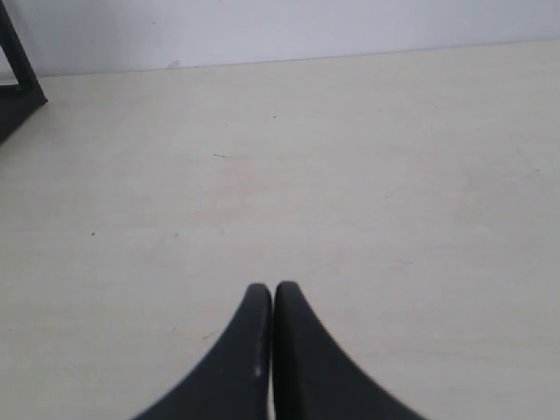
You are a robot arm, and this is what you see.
From this vantage point, how far off is the spot at (x=408, y=276), in inches? Use a full sentence. The depth of the spot at (x=408, y=276) is 13.1 in.
Find the depth of the spot at (x=50, y=400). (Unit: inches) Use a full sentence. The depth of the spot at (x=50, y=400) is 11.4 in.
Where along the depth axis is the spot at (x=99, y=378), counting from the camera, in inches? Use a full sentence. Measured from the camera, the spot at (x=99, y=378) is 11.7 in away.
